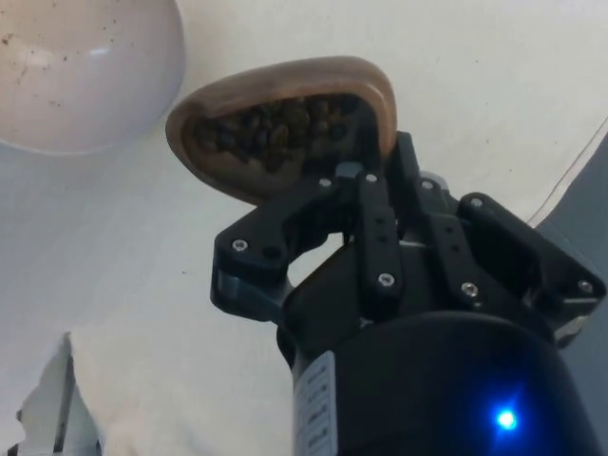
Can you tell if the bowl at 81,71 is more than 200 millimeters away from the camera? yes
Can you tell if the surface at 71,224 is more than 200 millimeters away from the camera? yes
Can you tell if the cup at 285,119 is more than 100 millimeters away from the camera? yes
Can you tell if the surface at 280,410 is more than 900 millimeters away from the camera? no
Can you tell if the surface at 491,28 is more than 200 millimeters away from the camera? yes
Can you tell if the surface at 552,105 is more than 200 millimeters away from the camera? yes
